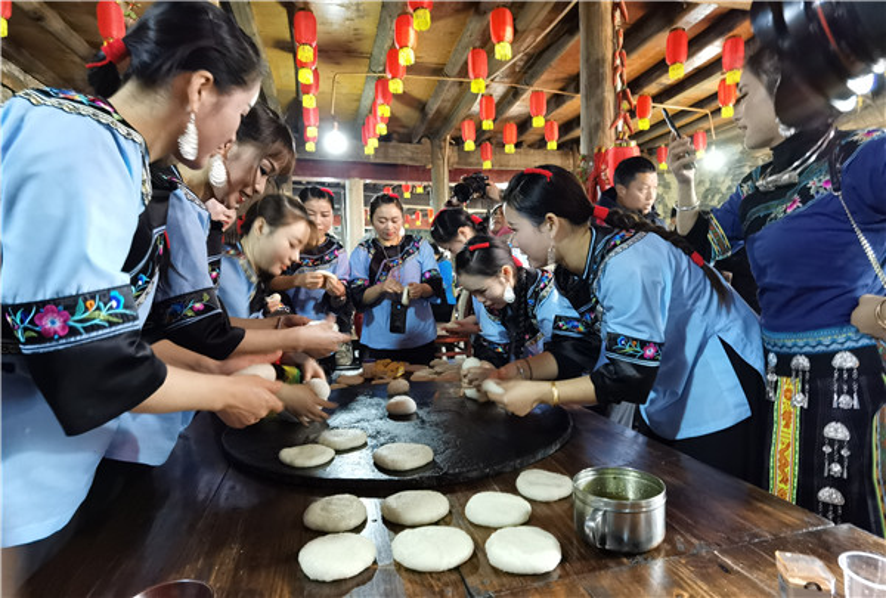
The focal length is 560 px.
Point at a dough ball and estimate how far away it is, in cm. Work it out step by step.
Location: (431, 548)
Endpoints: (392, 550), (473, 547)
Size in the image = sqrt((473 - 392)^2 + (550 - 547)^2) = 81 px
Physical size: about 11.2 cm
Depth = focal length * physical size / size in the image = 560 * 11.2 / 81 = 77.4 cm
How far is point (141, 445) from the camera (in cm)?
97.2
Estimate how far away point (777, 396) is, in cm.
111.1
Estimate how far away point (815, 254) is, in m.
1.036
